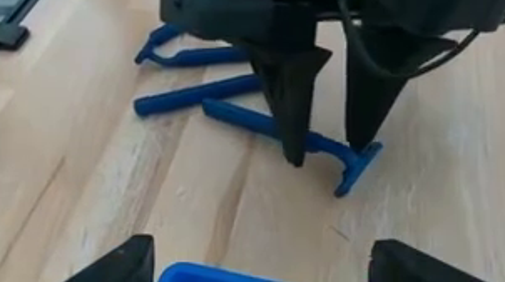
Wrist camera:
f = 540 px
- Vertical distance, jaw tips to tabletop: 6 inches
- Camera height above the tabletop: 9 inches
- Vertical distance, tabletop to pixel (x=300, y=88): 2 inches
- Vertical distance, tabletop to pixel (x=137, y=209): 0 inches
